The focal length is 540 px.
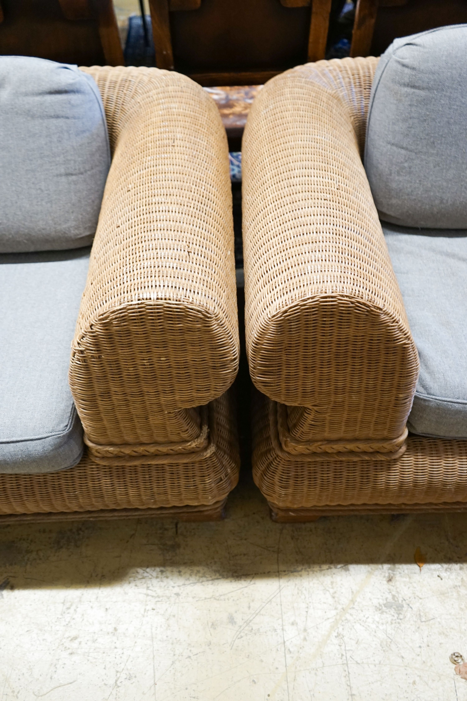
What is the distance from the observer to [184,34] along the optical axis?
51.0 inches

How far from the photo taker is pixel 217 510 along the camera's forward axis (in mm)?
1105

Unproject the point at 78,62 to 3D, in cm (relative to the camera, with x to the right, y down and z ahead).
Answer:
(-38, -71, 133)

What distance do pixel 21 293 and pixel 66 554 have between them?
54cm

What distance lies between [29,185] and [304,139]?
0.54 metres

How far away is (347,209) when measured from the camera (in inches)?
34.0

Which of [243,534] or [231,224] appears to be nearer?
[231,224]

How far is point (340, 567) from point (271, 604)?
0.16 metres

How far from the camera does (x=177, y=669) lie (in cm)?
97

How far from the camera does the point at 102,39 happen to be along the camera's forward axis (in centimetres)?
127

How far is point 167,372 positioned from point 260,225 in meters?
0.30

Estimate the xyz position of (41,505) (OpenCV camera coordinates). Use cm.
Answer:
(-35, 28, 99)

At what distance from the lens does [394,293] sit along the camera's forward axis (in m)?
0.82

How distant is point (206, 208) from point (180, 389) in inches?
11.9

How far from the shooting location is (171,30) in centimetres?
128

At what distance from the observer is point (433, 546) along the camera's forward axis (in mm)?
1117

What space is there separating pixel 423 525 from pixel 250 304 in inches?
26.3

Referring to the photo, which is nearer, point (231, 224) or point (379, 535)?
point (231, 224)

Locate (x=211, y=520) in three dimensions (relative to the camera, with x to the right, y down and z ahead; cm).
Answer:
(-5, 36, 115)

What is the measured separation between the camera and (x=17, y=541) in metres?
1.14
